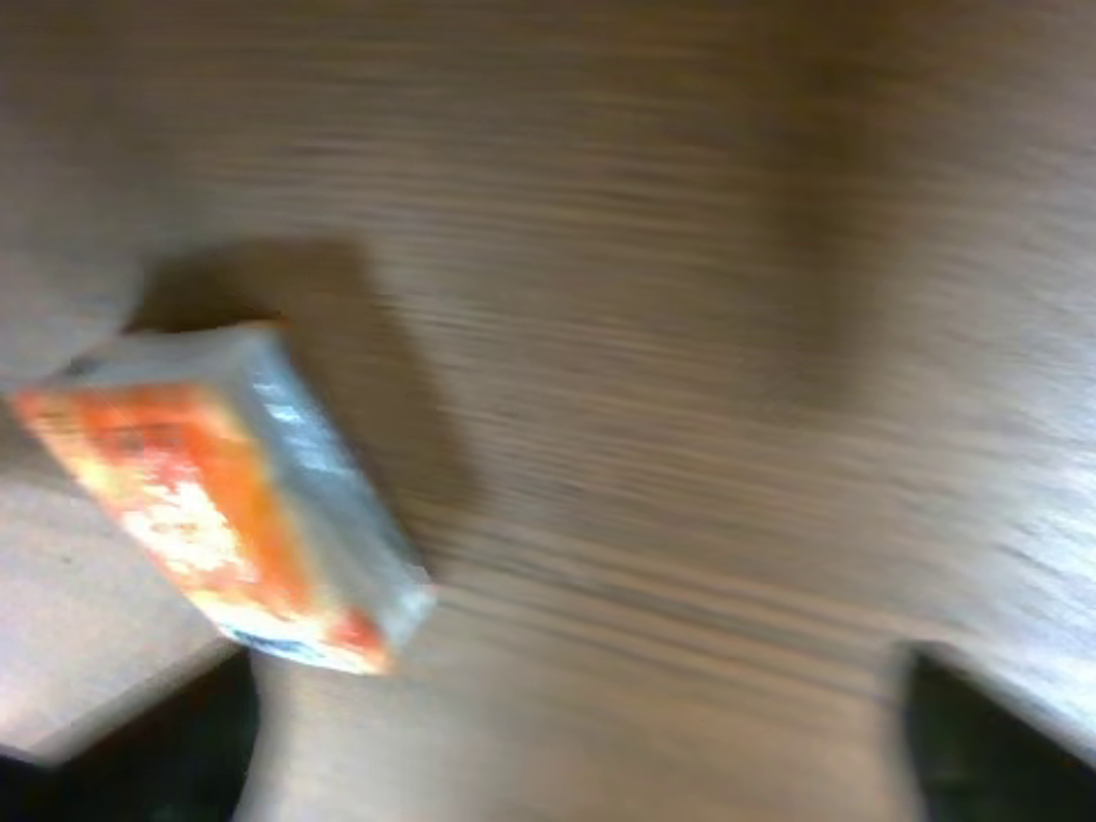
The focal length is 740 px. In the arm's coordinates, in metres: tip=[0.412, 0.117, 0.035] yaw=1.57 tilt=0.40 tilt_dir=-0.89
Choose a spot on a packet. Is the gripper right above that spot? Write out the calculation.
Packet: at (179, 421)
Where the gripper would land: (653, 470)
Gap right in the image ≈ -0.074 m
Gap up in the image ≈ 0.010 m
Image right, in the arm's axes = (cos(yaw), sin(yaw)) = (cos(1.57), sin(1.57)) = (0.001, 1.000)
Image up, in the arm's axes = (-sin(yaw), cos(yaw)) = (-1.000, 0.001)
Move = gap right × image right + gap up × image up = -0.074 × (0.001, 1.000) + 0.010 × (-1.000, 0.001) = (-0.010, -0.074) m
New position = tip + move = (0.412, 0.117) + (-0.010, -0.074) = (0.402, 0.043) m
Length of the move = √((-0.010)² + (-0.074)²) = 0.075 m
Lined up (within 0.02 m)? 0.075 ≥ 0.02, so no
